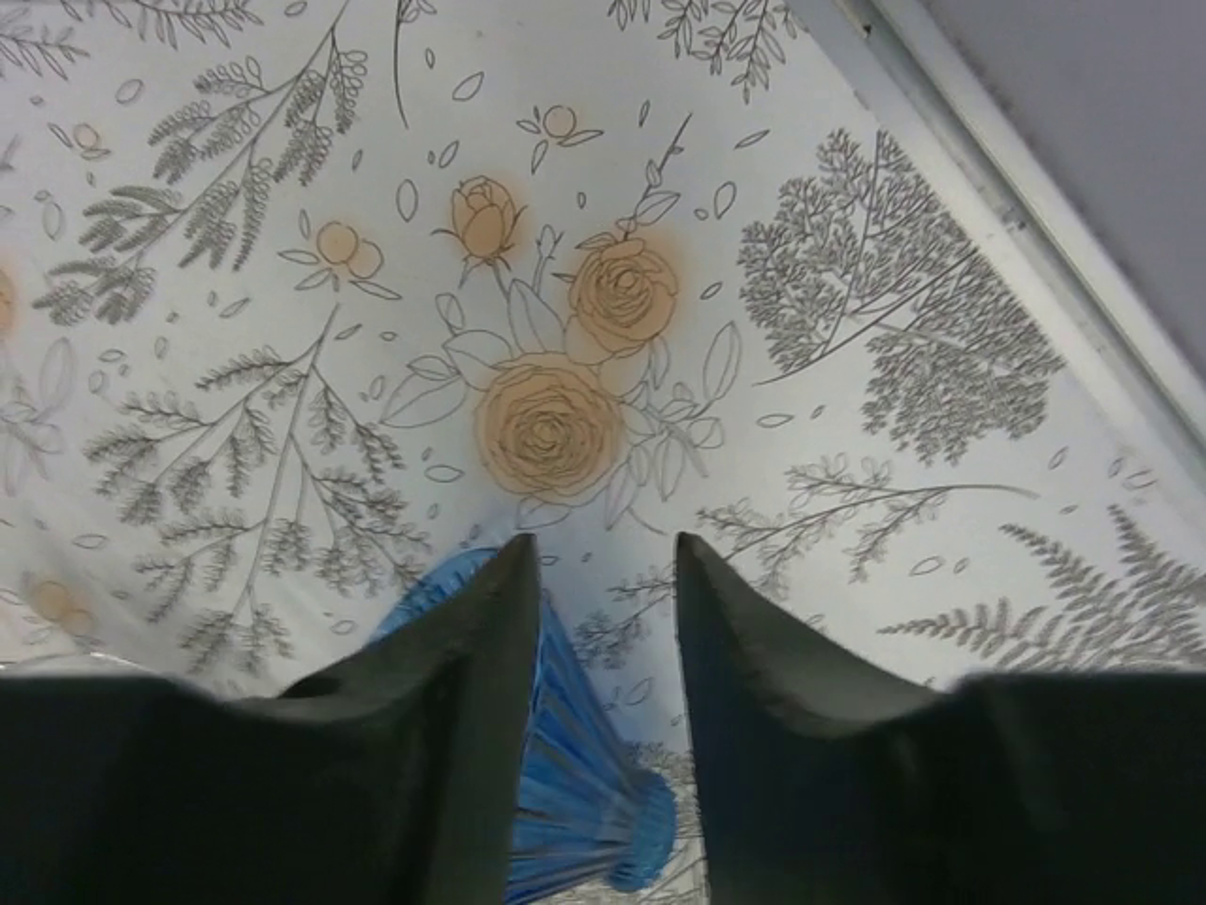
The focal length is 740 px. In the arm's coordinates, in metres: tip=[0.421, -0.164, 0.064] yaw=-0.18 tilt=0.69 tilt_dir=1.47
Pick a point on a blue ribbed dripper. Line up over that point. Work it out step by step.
Blue ribbed dripper: at (592, 815)
Spot straight below the gripper: (616, 497)
Offset right in the image ≈ -0.005 m
Offset up in the image ≈ -0.082 m
Image right, in the arm's axes = (cos(yaw), sin(yaw)) = (cos(-0.18), sin(-0.18)) = (0.984, -0.179)
Image up, in the arm's axes = (-sin(yaw), cos(yaw)) = (0.179, 0.984)
Move = offset right × image right + offset up × image up = -0.005 × (0.984, -0.179) + (-0.082) × (0.179, 0.984) = (-0.020, -0.080) m
New position = tip + move = (0.421, -0.164) + (-0.020, -0.080) = (0.401, -0.244) m
Distance to move = √((-0.020)² + (-0.080)²) = 0.082 m
Lined up to begin with (within 0.02 m)? 0.082 ≥ 0.02, so no
